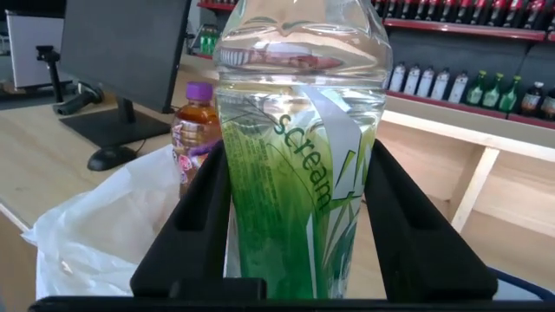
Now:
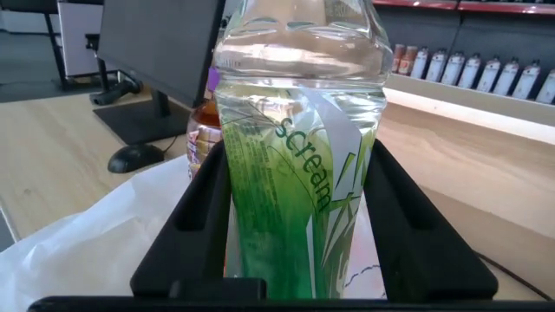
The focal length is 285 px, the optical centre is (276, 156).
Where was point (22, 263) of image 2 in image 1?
[59, 222]
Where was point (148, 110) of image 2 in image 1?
[114, 117]
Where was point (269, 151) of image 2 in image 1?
moved
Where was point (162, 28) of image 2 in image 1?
[129, 46]
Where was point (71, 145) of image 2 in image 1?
[46, 150]
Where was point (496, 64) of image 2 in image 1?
[415, 69]
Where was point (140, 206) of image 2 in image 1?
[136, 183]
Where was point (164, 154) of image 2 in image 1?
[136, 154]
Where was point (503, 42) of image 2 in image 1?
[420, 50]
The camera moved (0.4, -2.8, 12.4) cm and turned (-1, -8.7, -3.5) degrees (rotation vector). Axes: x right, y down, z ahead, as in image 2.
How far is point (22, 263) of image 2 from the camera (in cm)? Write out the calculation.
Match in image 1: (59, 222)
Lens distortion: small
Corrected for the turn = (59, 222) rotated by (1, 8.7, 3.5) degrees = (118, 200)
Parallax in x = 118 − 22 = 96 px
Pixels from centre = 118 − 276 = -158 px
Depth = (focal length × move right − pixels from centre × move ahead) ÷ parallax = (285 × 0.4 − (-158) × 12.4) ÷ 96 = (114 − (-1959.2)) ÷ 96 = 2073.2 ÷ 96 = 21.6 cm
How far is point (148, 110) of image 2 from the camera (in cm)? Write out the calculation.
Match in image 1: (114, 117)
Lens distortion: small
Corrected for the turn = (114, 117) rotated by (1, 8.7, 3.5) degrees = (169, 107)
Parallax in x = 169 − 148 = 21 px
Pixels from centre = 169 − 276 = -107 px
Depth = (focal length × move right − pixels from centre × move ahead) ÷ parallax = (285 × 0.4 − (-107) × 12.4) ÷ 21 = (114 − (-1326.8)) ÷ 21 = 1440.8 ÷ 21 = 68.6 cm
